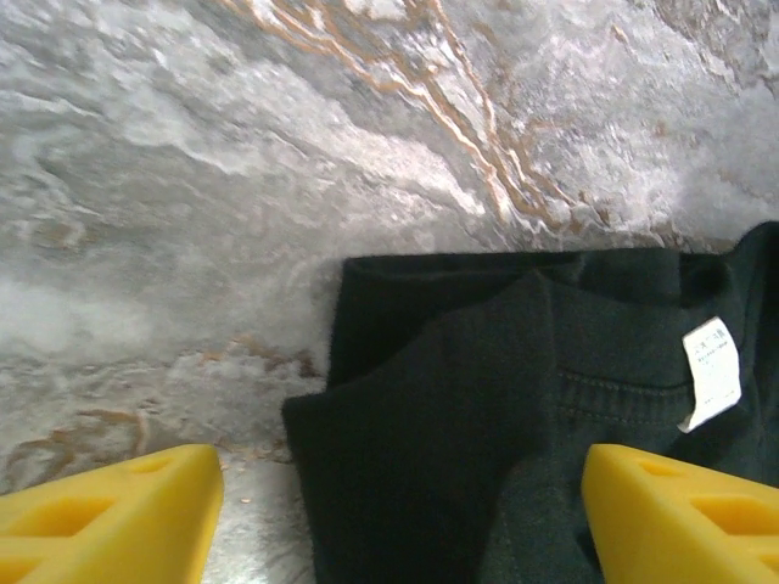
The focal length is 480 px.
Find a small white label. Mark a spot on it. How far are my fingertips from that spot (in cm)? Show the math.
Where the fingertips would meet: pixel (402, 472), depth ≈ 9.3 cm
Small white label: pixel (712, 371), depth ≈ 13.1 cm
Ahead = object depth - fingertip depth = 13.1 - 9.3 = 3.8 cm
Right of the fingertips ≈ 8.6 cm
Down from the fingertips ≈ -1.3 cm
Distance = √(ahead² + right² + down²) = √(3.8² + 8.6² + (-1.3)²) = 9.5 cm
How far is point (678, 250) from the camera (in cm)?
18.4
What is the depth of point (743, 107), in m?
0.21
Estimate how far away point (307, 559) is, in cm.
10.6
